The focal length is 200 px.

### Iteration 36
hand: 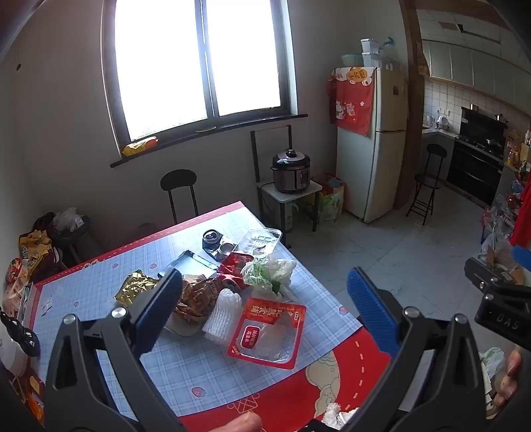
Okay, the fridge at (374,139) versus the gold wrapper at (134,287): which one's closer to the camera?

gold wrapper

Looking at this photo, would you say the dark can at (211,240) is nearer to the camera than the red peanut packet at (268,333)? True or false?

false


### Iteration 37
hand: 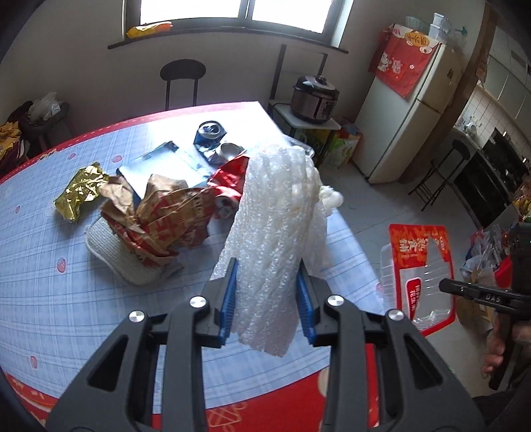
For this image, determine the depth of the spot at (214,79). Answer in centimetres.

104.1

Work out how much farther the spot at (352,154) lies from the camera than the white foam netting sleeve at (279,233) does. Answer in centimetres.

157.7


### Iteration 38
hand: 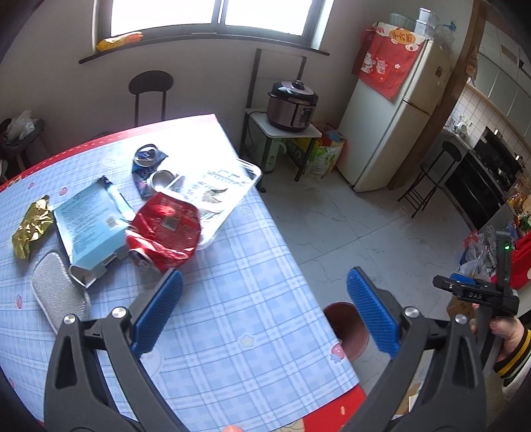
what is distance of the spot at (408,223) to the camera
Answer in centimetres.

149.9

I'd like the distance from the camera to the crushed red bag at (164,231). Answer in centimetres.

23.3

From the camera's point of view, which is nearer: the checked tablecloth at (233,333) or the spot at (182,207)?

checked tablecloth at (233,333)

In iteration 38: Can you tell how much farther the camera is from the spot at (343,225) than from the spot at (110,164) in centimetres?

100.1

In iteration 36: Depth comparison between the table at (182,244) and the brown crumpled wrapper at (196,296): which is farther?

table

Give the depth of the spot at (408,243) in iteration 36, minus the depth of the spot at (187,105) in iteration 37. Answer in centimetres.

34.9

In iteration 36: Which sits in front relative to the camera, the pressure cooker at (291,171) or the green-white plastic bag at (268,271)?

green-white plastic bag

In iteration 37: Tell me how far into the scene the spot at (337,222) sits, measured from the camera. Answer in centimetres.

33.7

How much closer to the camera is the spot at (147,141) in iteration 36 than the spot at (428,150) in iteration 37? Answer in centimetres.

28.1

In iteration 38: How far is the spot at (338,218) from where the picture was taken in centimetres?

136.6

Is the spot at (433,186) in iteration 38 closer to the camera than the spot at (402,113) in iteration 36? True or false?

false

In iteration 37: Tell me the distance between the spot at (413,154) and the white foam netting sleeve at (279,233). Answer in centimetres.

192.0

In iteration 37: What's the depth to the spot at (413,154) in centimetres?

141.7

